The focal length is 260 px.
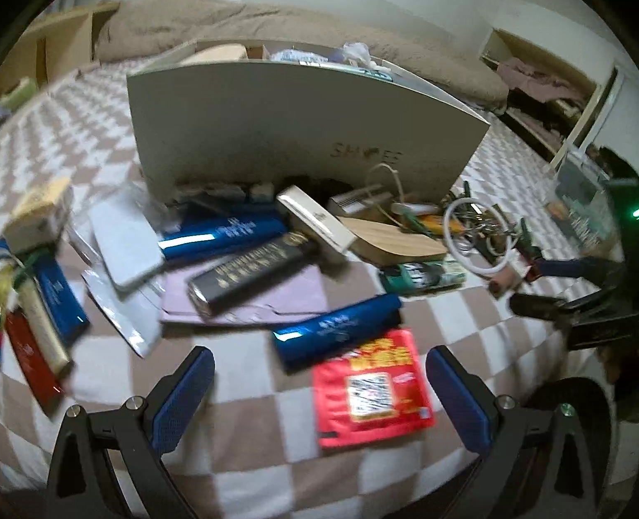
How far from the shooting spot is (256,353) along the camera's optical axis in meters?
0.120

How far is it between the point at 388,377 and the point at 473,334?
0.088 meters

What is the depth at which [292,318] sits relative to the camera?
13.3 centimetres

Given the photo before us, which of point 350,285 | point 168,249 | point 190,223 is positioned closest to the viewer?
point 168,249

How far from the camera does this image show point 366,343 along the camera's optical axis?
0.135 m

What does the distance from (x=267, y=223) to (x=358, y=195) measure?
0.271 feet

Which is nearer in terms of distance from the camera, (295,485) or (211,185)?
(295,485)

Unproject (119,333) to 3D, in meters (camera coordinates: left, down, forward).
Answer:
(0.110, 0.038, 0.103)

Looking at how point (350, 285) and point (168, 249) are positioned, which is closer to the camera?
point (168, 249)

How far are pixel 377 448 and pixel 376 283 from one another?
0.345 ft

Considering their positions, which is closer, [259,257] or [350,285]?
[259,257]

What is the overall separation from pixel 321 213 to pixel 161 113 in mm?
128

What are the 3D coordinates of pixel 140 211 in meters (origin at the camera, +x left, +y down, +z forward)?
(0.122, -0.035, 0.140)

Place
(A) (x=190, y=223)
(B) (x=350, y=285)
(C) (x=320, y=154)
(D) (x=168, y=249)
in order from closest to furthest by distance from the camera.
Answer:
(D) (x=168, y=249)
(A) (x=190, y=223)
(B) (x=350, y=285)
(C) (x=320, y=154)

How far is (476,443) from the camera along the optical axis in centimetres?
5.3

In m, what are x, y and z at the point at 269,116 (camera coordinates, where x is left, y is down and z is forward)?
(0.033, -0.096, 0.149)

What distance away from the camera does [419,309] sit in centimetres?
16.2

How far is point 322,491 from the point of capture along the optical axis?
3.42 inches

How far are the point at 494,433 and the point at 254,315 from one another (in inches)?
4.70

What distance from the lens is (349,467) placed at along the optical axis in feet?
0.314

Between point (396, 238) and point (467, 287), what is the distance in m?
0.078

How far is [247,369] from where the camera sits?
0.114m

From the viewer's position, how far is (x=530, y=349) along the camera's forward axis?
0.538ft
